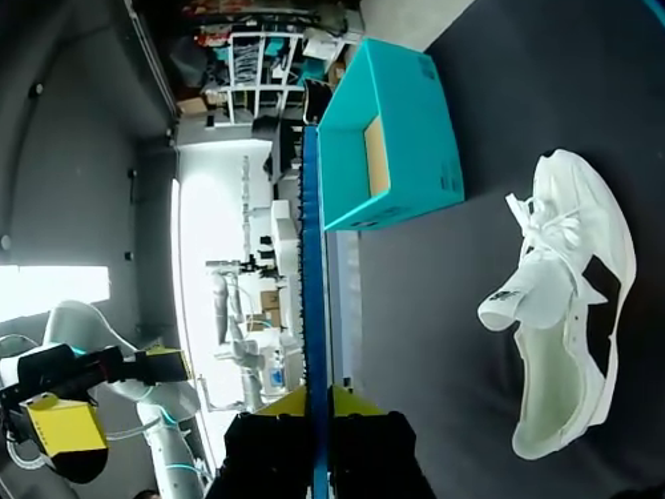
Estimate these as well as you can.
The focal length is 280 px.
How far apart, point to point, are the surface at [111, 273] and the surface at [201, 253] in meters? Tell me briefly.
Just about 1.56 meters.
For this image, determine the depth of the surface at [201, 253]. In meters, please. Tell me briefly.
Somewhere near 4.22 meters.
Farther one, the surface at [230, 165] or the surface at [111, 273]? Tell me briefly.
the surface at [230, 165]
